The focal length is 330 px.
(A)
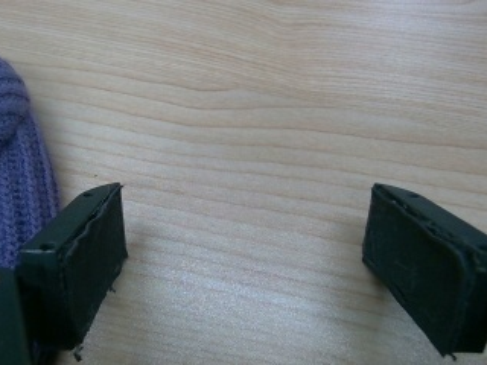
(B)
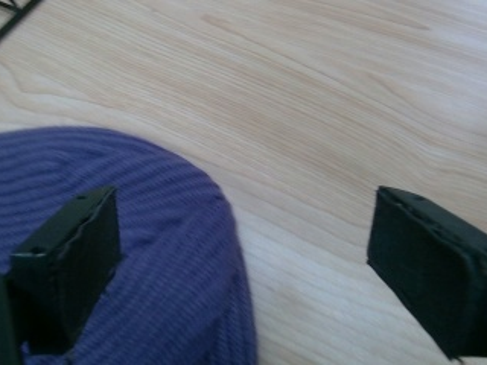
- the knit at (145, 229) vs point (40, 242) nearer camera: point (40, 242)
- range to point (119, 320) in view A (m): 0.091
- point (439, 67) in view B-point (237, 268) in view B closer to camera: point (237, 268) in view B
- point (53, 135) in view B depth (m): 0.155
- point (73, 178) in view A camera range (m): 0.111
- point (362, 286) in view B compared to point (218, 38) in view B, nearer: point (362, 286) in view B
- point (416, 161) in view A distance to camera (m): 0.125
